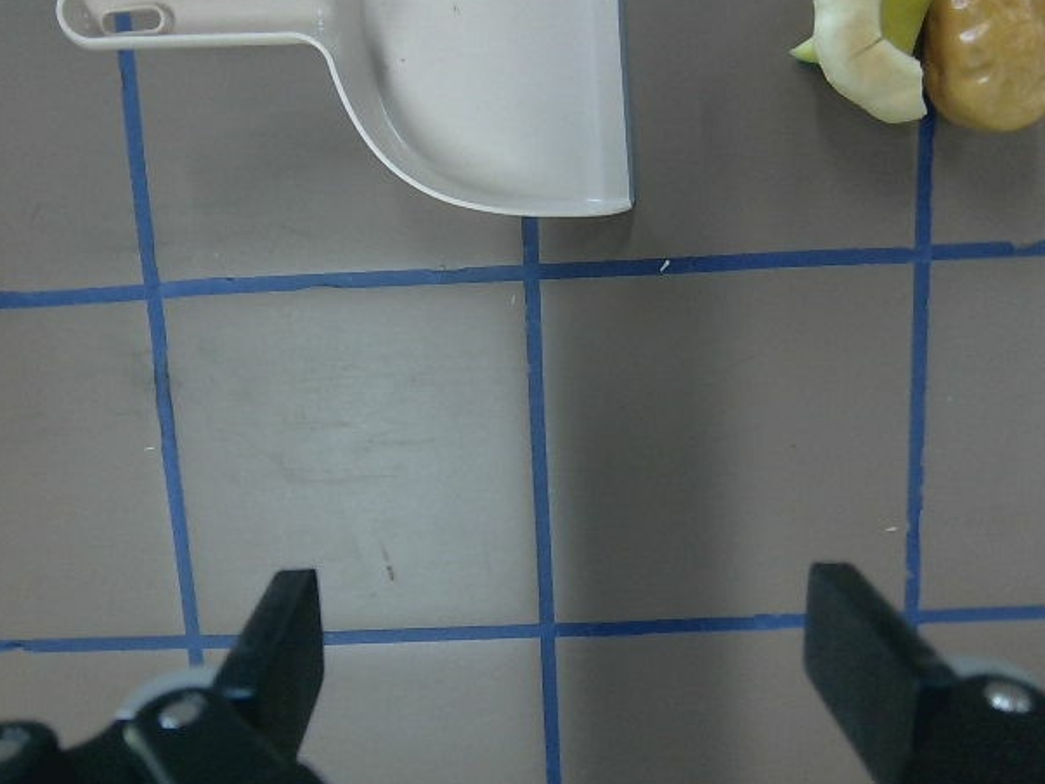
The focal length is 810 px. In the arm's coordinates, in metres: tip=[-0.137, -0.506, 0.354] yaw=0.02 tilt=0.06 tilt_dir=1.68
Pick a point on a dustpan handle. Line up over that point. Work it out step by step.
Dustpan handle: pixel (103, 14)
Where the gripper would land: (539, 355)
Error right in the picture ≈ -0.217 m
Error up in the picture ≈ 0.187 m
Picture right, in the arm's axes = (cos(yaw), sin(yaw)) = (cos(0.02), sin(0.02)) = (1.000, 0.020)
Picture up, in the arm's axes = (-sin(yaw), cos(yaw)) = (-0.020, 1.000)
Move = error right × picture right + error up × picture up = -0.217 × (1.000, 0.020) + 0.187 × (-0.020, 1.000) = (-0.221, 0.183) m
New position = tip + move = (-0.137, -0.506) + (-0.221, 0.183) = (-0.358, -0.323) m
Length of the move = √((-0.221)² + 0.183²) = 0.287 m
Lined up already (within 0.02 m)? 0.287 ≥ 0.02, so no
